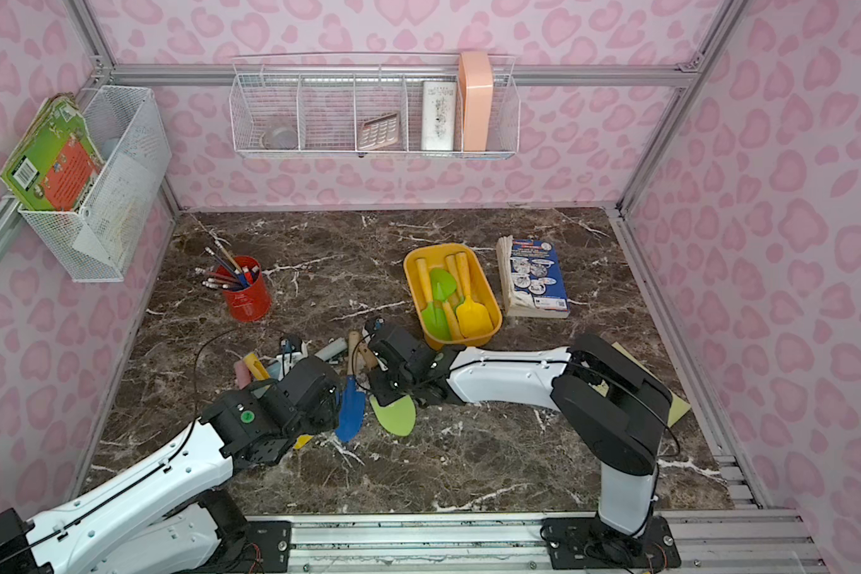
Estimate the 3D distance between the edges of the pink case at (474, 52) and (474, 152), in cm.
18.2
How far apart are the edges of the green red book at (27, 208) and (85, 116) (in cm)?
18.4
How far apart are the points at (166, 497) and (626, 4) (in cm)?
107.1
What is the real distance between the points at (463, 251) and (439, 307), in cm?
14.0
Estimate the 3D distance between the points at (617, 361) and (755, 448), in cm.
61.1
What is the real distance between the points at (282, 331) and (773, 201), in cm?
95.4
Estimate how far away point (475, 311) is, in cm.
102.0
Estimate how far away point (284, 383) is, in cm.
60.0
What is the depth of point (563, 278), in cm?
108.7
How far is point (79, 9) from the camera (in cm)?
85.2
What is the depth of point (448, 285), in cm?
105.1
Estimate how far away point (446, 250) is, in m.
1.066
